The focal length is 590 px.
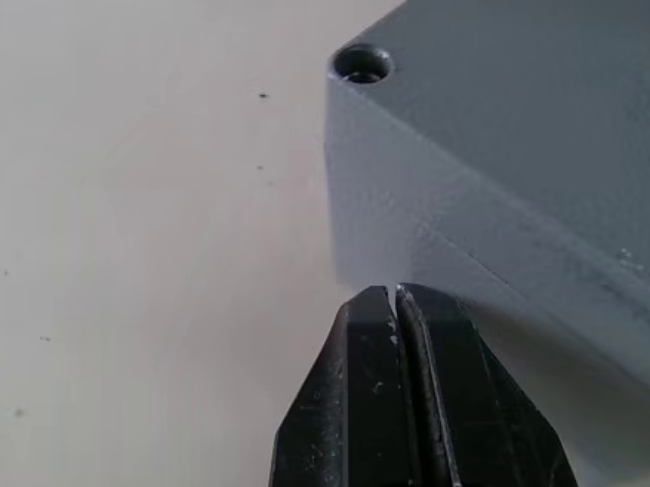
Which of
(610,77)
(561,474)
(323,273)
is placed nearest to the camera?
(561,474)

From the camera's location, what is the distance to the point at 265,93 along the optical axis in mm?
158

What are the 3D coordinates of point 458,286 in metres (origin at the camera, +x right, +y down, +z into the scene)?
(0.020, 0.006, 0.087)

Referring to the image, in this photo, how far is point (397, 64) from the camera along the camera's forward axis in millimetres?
79

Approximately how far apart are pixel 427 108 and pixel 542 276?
0.026m

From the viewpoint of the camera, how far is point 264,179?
0.143 meters

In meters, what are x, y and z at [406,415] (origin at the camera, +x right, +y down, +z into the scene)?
(0.009, 0.019, 0.064)

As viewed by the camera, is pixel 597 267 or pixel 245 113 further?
pixel 245 113

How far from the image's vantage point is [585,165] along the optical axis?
0.237 ft

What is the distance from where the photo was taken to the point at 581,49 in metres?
0.083

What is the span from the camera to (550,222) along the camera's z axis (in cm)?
6.8

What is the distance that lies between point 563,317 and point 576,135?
0.024 m

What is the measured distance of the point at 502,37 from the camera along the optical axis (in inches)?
3.20

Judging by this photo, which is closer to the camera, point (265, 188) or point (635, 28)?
point (635, 28)

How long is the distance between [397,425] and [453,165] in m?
0.033

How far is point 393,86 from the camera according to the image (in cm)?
7.7

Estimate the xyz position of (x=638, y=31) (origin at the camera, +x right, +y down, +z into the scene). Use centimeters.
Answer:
(4.6, -3.1, 8.4)

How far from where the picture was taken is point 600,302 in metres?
0.068

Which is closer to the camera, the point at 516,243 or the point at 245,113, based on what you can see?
the point at 516,243

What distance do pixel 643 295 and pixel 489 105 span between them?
0.031m

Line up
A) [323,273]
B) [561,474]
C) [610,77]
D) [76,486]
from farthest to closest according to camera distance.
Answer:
[323,273] → [76,486] → [610,77] → [561,474]

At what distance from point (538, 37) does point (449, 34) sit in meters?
0.013
